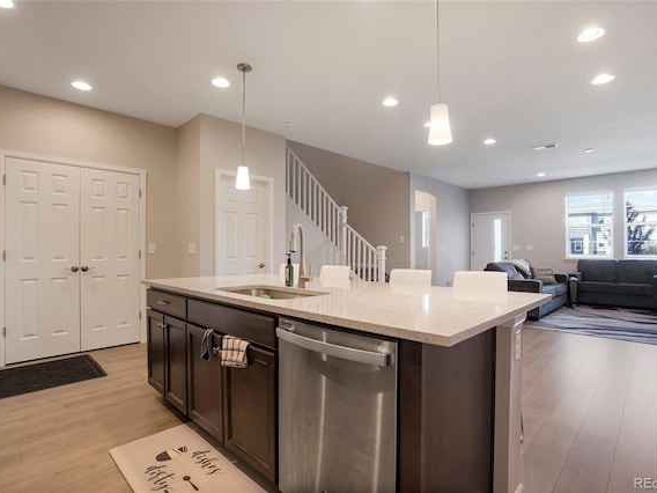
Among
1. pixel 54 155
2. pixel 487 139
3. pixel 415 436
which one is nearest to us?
pixel 415 436

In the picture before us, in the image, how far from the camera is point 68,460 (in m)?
1.98

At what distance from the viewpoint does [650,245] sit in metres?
6.86

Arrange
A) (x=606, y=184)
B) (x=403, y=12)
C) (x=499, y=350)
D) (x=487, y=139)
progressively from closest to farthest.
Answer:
(x=499, y=350), (x=403, y=12), (x=487, y=139), (x=606, y=184)

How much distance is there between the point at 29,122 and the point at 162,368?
299 centimetres

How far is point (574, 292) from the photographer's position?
6.75 metres

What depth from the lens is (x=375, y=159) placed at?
6.14 meters

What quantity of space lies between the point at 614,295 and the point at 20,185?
8.98 m

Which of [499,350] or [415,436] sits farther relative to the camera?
[499,350]

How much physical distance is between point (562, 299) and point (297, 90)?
6.09 meters

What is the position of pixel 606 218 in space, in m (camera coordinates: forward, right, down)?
(7.30, 5.85, -0.60)

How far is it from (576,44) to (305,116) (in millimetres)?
2639

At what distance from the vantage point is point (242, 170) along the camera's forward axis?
3019 mm

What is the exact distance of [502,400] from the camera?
1.43m

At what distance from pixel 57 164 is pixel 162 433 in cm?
313

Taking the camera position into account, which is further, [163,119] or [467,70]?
[163,119]

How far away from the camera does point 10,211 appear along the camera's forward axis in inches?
140

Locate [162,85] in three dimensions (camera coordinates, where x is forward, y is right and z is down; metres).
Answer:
(3.41, -1.56, -1.52)

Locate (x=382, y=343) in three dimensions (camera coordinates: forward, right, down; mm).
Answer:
(1133, 173, 309)

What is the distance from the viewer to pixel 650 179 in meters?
6.77

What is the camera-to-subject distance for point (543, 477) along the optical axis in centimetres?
174

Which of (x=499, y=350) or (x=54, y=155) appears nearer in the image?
(x=499, y=350)

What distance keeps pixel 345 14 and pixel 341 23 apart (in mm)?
98
